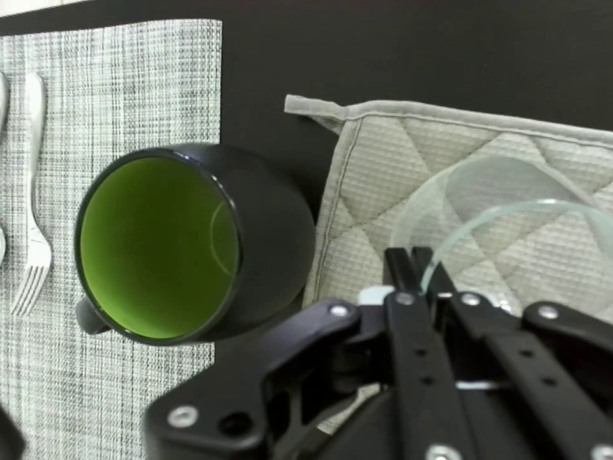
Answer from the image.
(1) distance from camera to point x=168, y=397?
Solution: 0.091m.
(2) which is deeper point x=223, y=262 or point x=302, y=278
Solution: Point x=223, y=262.
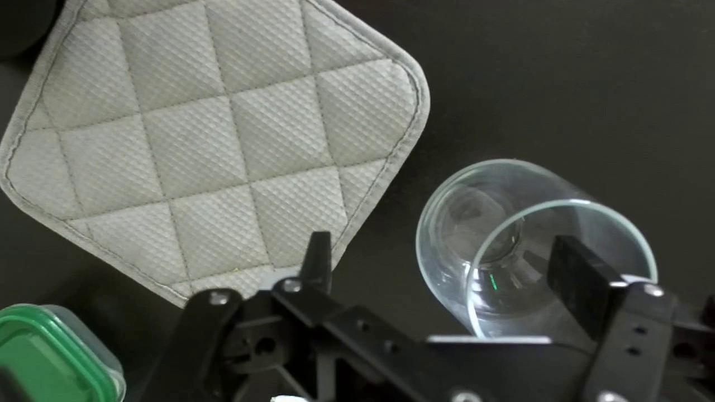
(3) distance from camera to point x=147, y=48?
Solution: 0.237m.
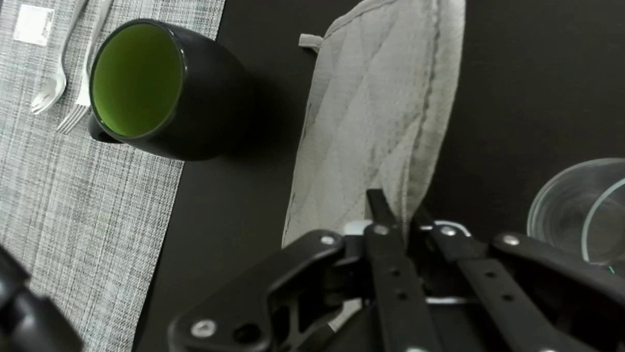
(4) distance from camera to point x=41, y=158?
Solution: 0.454m.
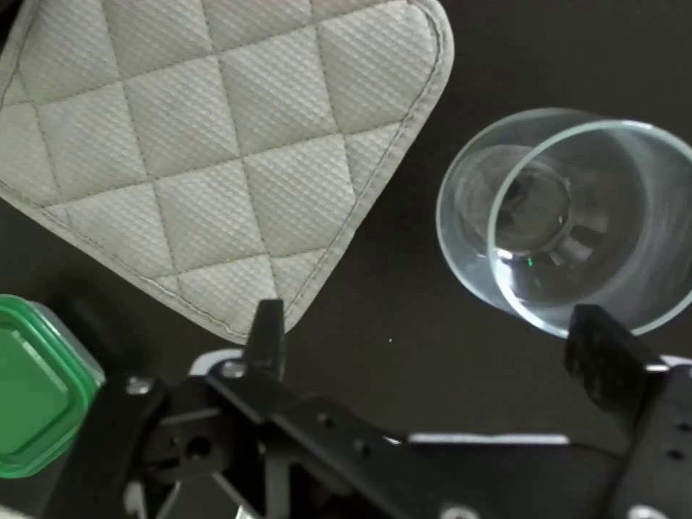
(5) distance from camera to the mat at pixel x=211, y=147?
Solution: 0.276m.
